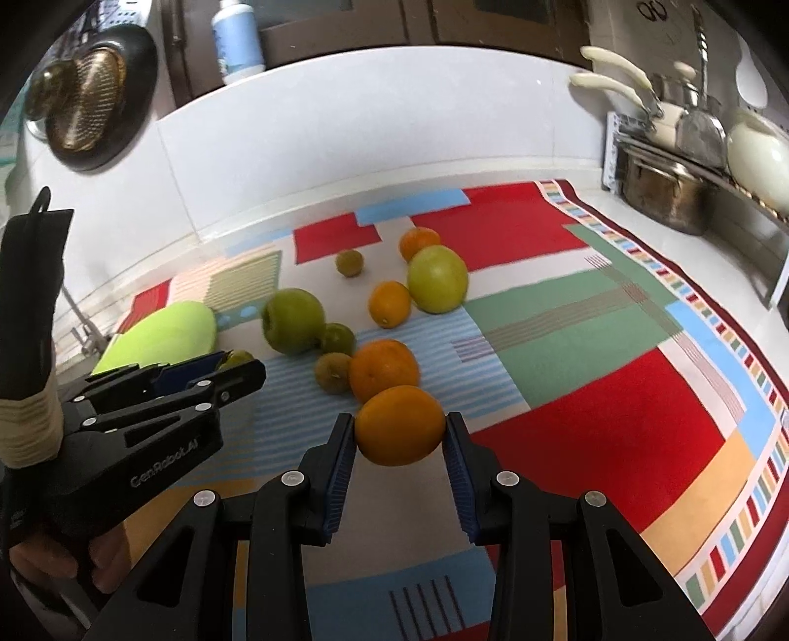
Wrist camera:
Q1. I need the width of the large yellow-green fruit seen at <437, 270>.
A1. 0.046 meters.

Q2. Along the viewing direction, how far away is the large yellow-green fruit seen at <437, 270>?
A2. 0.215 meters.

